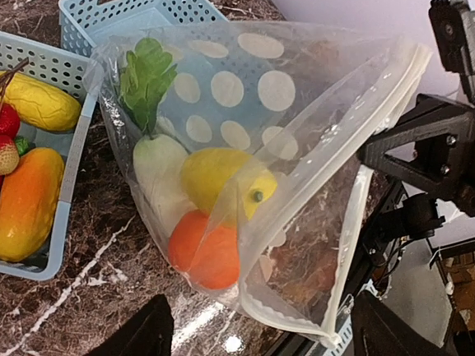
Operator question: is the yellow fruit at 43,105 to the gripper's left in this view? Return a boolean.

True

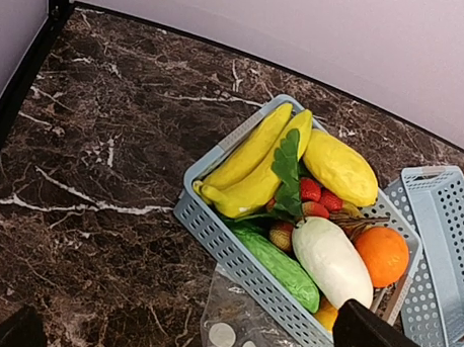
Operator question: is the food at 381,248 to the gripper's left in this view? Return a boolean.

False

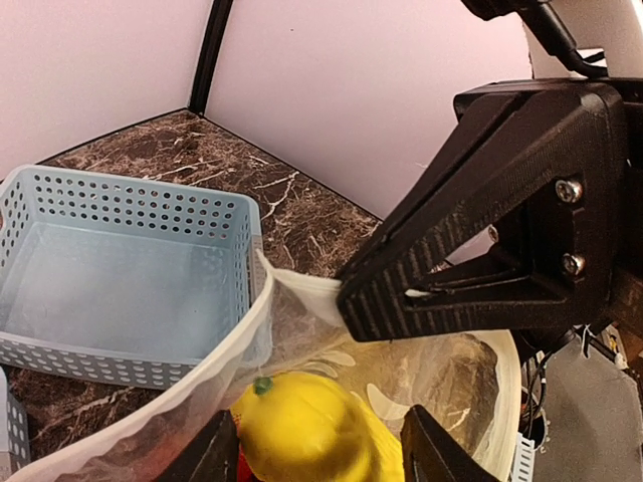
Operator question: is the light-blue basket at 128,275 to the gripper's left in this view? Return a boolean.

True

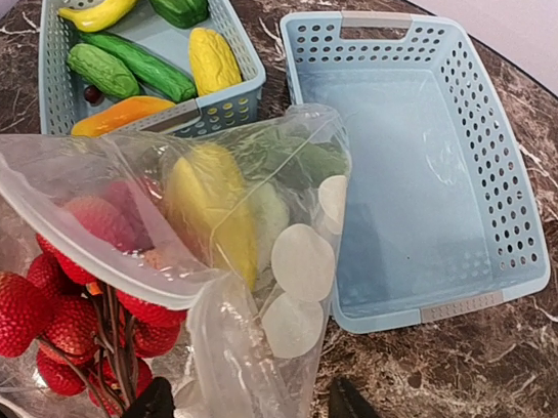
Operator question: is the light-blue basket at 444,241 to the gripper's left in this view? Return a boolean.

False

